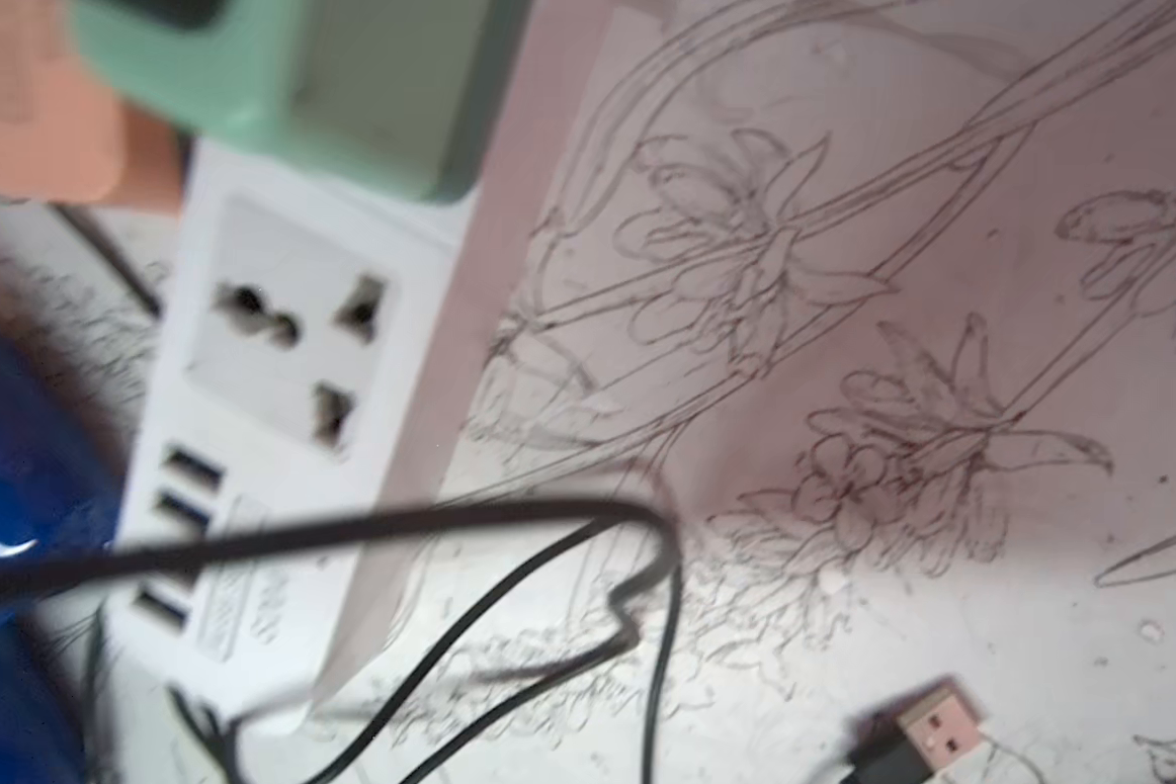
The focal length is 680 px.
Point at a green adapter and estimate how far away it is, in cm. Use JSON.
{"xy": [343, 72], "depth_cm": 6.9}
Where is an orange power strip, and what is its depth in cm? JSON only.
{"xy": [13, 122], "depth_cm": 12.1}
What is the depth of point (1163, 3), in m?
0.110
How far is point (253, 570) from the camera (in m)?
0.134
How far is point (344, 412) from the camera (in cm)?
12.2
